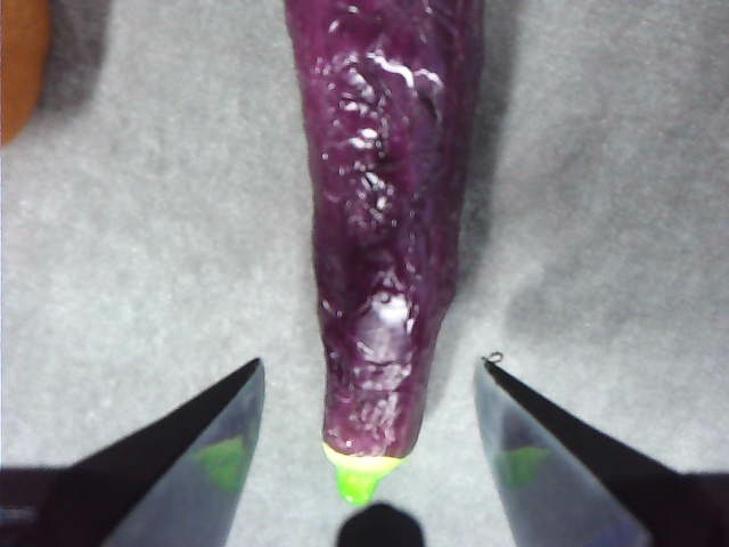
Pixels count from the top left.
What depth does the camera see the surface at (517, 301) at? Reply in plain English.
That's 15.0 centimeters.
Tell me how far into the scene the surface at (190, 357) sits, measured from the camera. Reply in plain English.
It's 17.4 centimeters away.
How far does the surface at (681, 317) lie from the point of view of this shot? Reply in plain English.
I'd say 14.3 centimeters.
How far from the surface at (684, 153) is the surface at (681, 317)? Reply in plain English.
4.5 centimeters or so.
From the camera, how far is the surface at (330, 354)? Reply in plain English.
About 13.1 centimeters from the camera.
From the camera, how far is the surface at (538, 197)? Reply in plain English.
Depth: 14.2 centimeters.
